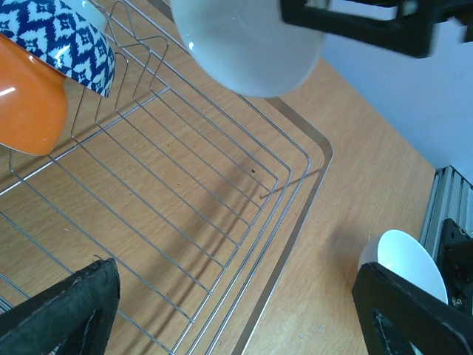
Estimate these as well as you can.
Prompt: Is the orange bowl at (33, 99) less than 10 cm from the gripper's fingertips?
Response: No

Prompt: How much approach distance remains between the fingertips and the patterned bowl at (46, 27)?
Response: Something like 15.1 cm.

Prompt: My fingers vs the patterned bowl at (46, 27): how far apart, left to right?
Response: From here, 13.3 cm to the left.

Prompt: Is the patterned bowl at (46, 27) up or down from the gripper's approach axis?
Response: It's up.

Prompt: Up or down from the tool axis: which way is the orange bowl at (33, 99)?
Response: Go up.

